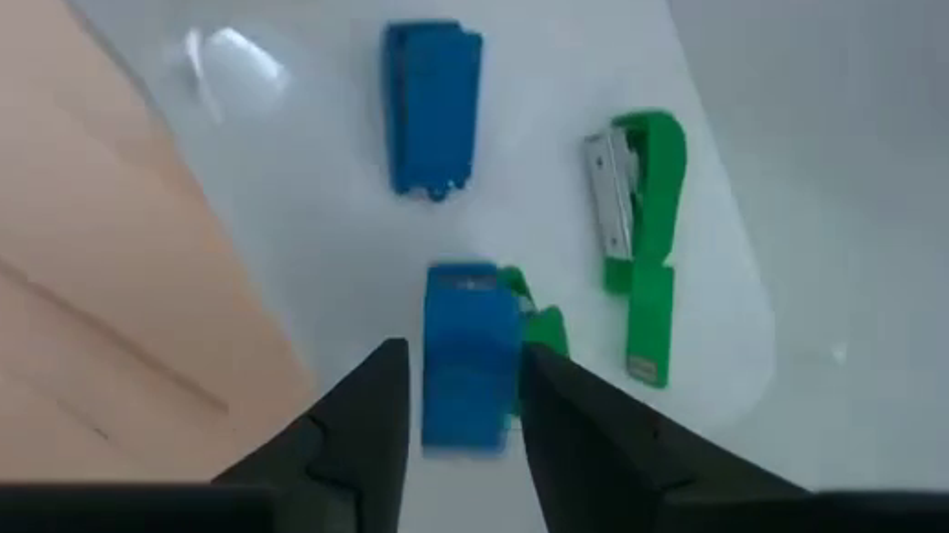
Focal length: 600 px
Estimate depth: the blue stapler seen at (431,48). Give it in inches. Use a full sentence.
Relative to the camera, the blue stapler seen at (431,48) sits at a depth of 5.1 in.
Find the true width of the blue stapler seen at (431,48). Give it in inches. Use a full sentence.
In reality, the blue stapler seen at (431,48) is 0.8 in wide.
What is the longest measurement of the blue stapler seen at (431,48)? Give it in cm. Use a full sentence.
The estimated length of the blue stapler seen at (431,48) is 4.0 cm.
